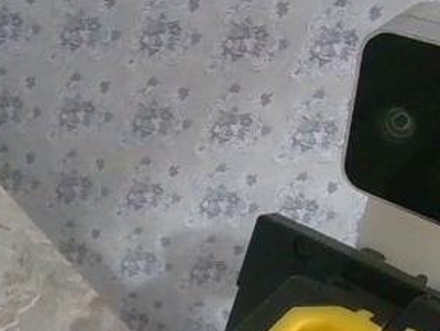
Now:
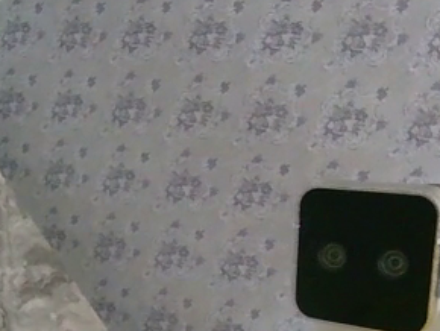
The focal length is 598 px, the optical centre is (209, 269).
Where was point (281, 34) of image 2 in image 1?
out of view
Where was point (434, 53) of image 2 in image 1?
out of view
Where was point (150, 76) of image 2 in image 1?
out of view
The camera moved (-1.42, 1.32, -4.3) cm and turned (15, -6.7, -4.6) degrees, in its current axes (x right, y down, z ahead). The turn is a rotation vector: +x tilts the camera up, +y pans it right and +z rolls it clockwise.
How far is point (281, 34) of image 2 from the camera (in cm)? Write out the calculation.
Match in image 1: out of view, so can't triangulate
Estimated depth ≈ 64.6 cm
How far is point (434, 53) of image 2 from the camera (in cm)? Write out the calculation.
Match in image 1: out of view, so can't triangulate
Estimated depth ≈ 59.7 cm
